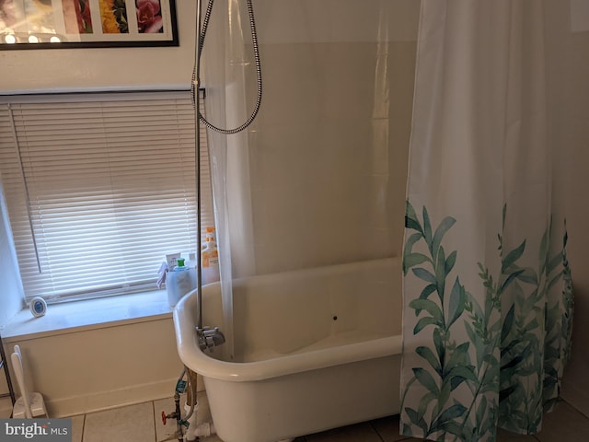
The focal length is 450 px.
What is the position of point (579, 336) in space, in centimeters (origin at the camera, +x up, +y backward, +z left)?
(-49, -188, -120)

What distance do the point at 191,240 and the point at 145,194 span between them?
32 cm

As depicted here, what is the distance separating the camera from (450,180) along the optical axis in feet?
4.27

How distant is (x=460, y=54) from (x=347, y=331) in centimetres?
134

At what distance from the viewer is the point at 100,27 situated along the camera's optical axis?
1.73 metres

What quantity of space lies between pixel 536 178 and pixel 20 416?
206cm

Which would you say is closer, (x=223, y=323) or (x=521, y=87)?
(x=521, y=87)

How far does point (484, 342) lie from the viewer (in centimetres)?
134

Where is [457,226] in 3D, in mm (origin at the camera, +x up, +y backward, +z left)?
(-18, -1314, -479)

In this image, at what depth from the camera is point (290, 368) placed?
4.67 feet

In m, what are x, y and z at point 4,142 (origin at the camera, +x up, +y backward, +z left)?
(0.34, -1.95, 1.26)

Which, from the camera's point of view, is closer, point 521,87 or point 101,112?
point 521,87

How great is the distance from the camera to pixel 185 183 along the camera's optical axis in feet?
7.23

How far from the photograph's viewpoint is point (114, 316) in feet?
6.48

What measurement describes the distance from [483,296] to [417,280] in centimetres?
19

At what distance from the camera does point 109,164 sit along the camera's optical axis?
2.10m

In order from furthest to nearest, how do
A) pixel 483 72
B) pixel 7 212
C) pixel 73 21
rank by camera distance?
pixel 7 212
pixel 73 21
pixel 483 72

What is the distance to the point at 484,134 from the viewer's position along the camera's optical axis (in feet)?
4.12

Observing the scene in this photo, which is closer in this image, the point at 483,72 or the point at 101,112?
the point at 483,72

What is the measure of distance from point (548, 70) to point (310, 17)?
874 millimetres

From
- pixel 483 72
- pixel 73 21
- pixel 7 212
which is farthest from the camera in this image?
pixel 7 212

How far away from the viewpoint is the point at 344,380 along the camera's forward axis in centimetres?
155

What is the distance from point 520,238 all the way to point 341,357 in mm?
684
